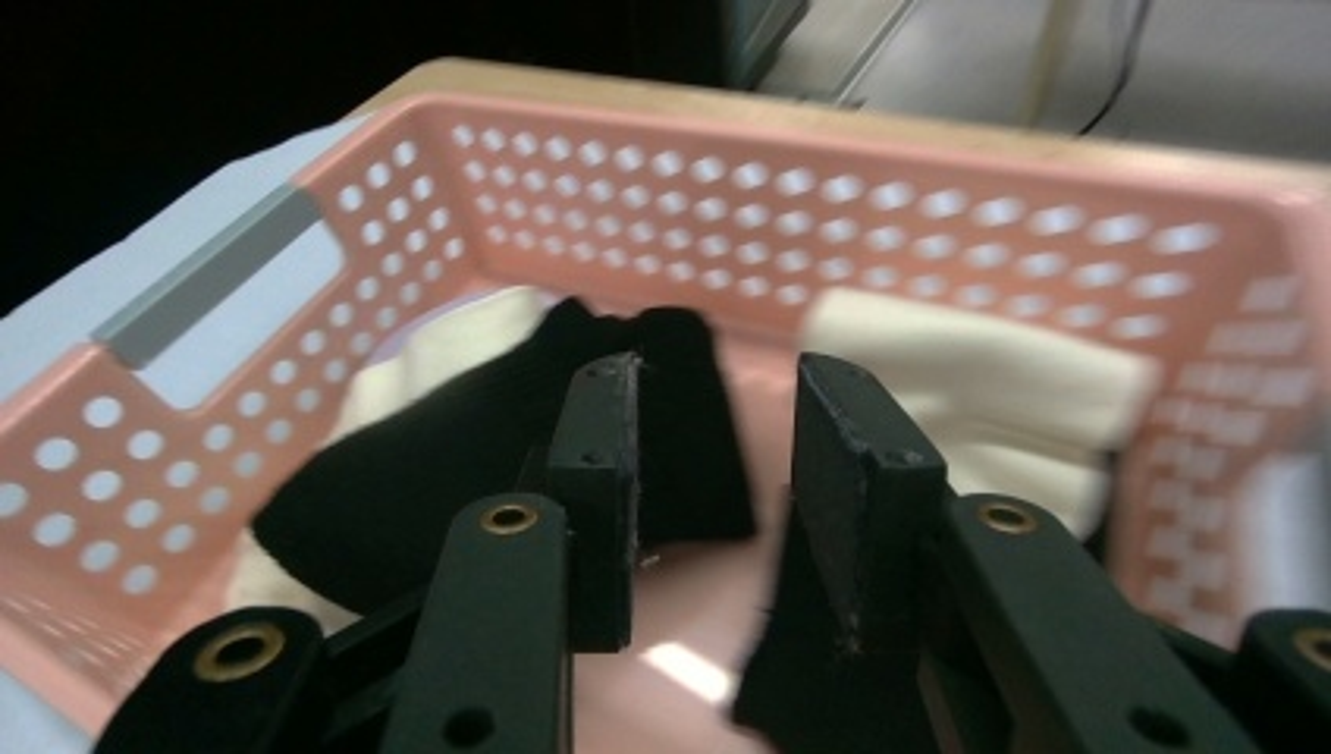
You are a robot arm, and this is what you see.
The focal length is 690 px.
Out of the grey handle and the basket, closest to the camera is the grey handle.
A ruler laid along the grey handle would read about 8 cm.
